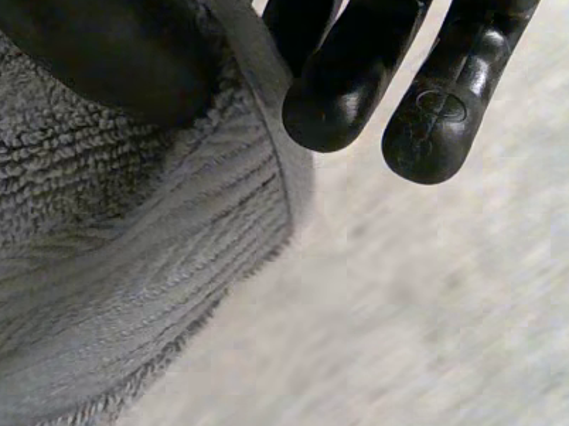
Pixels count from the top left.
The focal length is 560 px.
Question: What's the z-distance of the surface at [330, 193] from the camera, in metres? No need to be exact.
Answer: about 0.48m

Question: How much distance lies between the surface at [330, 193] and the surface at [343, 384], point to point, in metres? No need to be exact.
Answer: about 0.16m

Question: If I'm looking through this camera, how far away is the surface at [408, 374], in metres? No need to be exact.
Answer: about 0.50m

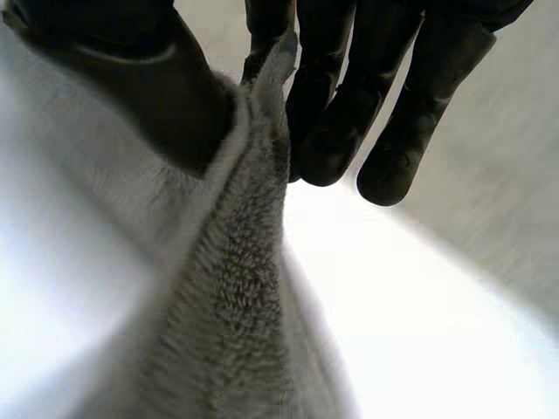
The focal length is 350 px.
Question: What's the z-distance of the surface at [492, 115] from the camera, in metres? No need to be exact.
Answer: about 0.57m

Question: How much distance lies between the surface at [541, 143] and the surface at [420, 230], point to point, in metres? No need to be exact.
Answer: about 0.24m

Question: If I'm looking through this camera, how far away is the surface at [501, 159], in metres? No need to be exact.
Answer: about 0.58m

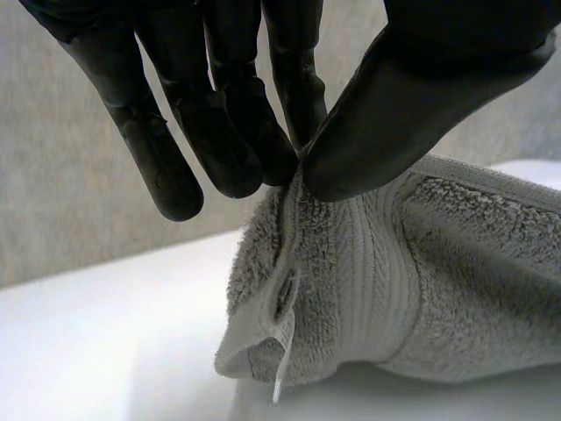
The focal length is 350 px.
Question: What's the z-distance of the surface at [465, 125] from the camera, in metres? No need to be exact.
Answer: about 0.79m

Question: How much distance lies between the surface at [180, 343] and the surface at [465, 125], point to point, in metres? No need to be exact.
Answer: about 0.76m

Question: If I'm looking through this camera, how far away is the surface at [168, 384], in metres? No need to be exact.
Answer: about 0.31m

